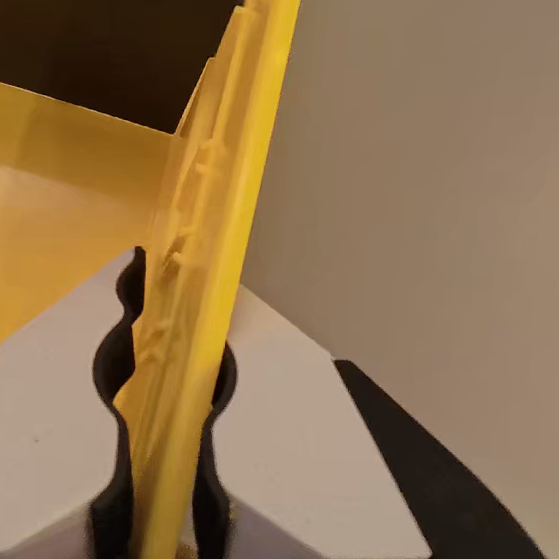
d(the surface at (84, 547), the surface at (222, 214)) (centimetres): 6
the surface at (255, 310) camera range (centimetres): 11
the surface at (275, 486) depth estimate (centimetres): 7
